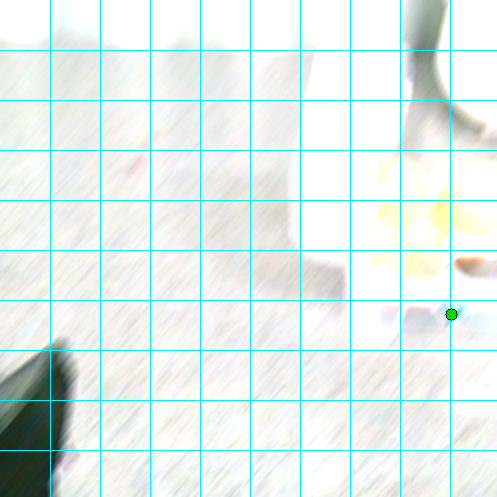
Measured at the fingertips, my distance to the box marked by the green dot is 20.5 cm.
